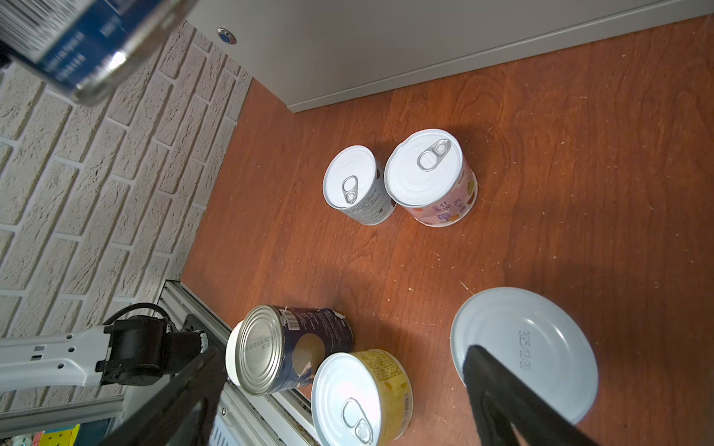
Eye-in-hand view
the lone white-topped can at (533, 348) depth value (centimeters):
15.3
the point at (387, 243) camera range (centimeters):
30.4
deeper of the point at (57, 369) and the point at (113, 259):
point at (113, 259)
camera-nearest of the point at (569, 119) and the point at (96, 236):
point at (569, 119)
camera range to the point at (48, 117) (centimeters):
50.6
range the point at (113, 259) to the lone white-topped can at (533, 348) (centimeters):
81.1
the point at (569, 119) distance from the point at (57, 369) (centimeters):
63.1
